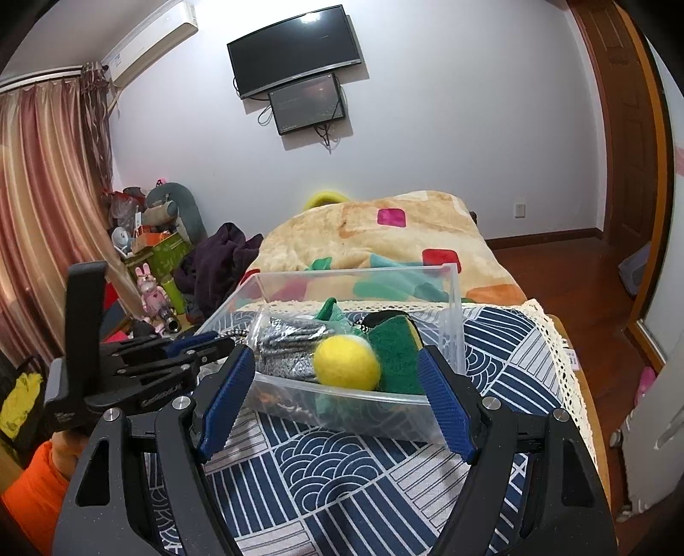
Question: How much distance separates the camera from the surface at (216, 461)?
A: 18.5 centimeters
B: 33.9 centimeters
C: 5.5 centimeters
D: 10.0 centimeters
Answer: A: 18.5 centimeters

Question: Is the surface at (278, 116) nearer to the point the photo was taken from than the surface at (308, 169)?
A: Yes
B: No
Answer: A: Yes

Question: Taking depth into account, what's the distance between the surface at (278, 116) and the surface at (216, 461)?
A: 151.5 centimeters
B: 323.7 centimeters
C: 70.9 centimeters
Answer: A: 151.5 centimeters

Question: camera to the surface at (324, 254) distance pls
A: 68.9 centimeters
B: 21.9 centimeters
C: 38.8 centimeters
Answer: A: 68.9 centimeters

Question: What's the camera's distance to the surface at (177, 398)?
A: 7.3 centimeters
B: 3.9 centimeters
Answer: A: 7.3 centimeters

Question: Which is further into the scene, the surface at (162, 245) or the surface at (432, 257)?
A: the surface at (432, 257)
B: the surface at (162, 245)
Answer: B: the surface at (162, 245)

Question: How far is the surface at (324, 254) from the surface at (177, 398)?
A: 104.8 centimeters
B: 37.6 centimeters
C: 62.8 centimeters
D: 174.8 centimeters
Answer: C: 62.8 centimeters

